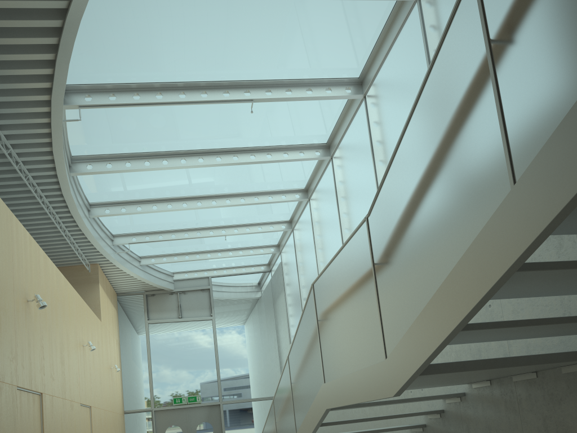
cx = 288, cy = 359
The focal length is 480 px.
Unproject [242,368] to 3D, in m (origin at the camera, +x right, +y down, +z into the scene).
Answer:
(-1.41, 0.26, 14.69)

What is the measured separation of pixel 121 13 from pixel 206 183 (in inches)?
164

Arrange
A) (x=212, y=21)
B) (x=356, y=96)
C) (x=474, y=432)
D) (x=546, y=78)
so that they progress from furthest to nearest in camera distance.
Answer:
1. (x=356, y=96)
2. (x=212, y=21)
3. (x=474, y=432)
4. (x=546, y=78)

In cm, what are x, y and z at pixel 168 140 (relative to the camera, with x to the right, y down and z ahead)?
(-192, -352, 766)

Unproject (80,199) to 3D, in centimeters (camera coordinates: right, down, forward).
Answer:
(-378, -292, 870)

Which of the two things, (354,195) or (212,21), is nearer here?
(212,21)

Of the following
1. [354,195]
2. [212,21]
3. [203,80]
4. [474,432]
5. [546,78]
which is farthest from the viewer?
[354,195]

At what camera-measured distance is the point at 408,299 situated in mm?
2785

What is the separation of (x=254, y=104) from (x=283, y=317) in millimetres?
7216

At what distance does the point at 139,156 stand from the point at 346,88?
3510 mm

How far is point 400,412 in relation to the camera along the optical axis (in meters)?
6.62

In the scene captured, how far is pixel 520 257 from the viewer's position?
72.3 inches

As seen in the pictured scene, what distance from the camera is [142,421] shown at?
13.9 meters

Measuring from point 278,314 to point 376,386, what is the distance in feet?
37.5

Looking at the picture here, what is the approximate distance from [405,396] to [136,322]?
1007 cm

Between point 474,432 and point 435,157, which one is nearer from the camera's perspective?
point 435,157

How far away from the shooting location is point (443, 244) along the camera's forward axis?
238 cm

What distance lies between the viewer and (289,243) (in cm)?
1246

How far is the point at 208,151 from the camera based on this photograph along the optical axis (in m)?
8.19

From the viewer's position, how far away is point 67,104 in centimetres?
616

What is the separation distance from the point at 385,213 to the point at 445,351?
2733 millimetres

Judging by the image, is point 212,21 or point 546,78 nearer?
point 546,78

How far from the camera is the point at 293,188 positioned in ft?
33.5
